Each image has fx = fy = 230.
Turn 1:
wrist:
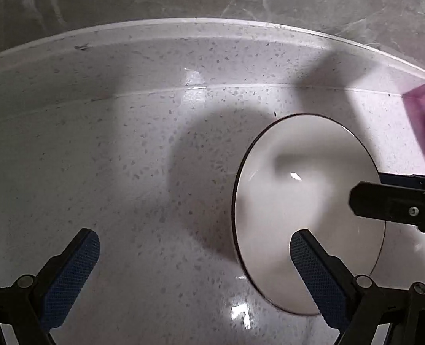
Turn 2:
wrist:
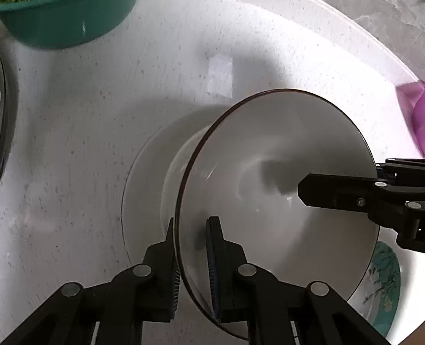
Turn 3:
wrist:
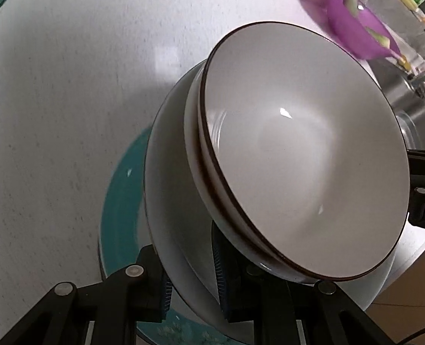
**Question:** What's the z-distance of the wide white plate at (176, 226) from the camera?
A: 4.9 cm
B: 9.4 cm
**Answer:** B

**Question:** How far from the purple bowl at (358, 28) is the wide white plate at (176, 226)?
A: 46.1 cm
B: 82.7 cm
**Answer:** A

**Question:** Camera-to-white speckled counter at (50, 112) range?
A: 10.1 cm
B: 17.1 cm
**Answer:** B

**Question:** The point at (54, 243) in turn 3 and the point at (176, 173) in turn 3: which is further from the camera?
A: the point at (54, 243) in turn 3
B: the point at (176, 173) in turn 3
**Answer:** A

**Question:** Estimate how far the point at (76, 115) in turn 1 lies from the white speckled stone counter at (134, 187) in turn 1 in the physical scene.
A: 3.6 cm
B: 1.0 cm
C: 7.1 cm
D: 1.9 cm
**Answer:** C

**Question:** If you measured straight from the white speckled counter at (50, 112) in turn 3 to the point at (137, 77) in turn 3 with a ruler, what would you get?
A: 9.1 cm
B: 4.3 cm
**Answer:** A

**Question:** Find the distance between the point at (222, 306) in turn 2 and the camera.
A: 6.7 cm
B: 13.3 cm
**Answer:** A

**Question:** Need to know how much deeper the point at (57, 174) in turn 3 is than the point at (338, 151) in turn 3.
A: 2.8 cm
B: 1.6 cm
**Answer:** A

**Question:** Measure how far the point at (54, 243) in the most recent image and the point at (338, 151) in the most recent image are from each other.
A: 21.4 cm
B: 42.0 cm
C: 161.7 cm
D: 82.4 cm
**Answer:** A

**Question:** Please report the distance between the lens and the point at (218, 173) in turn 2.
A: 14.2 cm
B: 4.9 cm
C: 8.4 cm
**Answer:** A

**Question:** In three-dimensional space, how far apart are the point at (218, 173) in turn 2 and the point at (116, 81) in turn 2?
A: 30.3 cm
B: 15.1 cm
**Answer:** B

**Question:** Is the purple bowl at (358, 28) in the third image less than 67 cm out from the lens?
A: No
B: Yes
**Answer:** B

